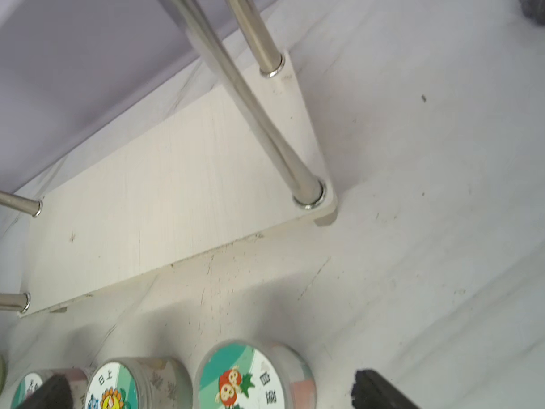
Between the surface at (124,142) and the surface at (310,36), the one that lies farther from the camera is the surface at (124,142).
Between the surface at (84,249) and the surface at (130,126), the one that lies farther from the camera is the surface at (130,126).
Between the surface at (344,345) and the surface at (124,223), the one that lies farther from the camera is the surface at (124,223).
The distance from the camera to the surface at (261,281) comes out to 349 mm.
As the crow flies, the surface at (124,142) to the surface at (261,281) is 378 mm.
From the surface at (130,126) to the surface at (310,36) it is 347 mm.
